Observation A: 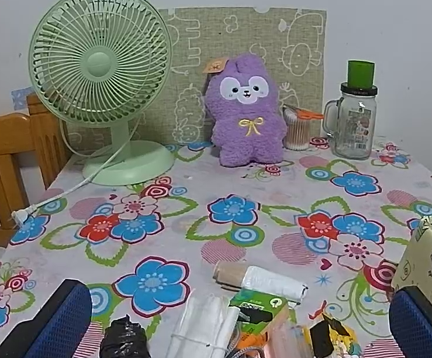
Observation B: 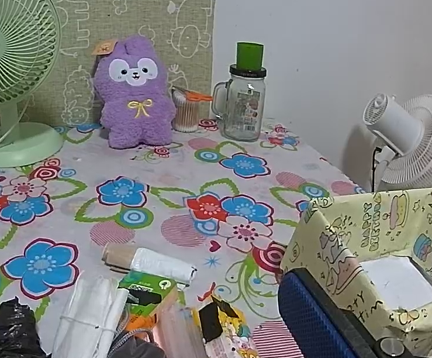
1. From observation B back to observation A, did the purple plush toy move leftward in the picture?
no
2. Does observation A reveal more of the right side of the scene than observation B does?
no
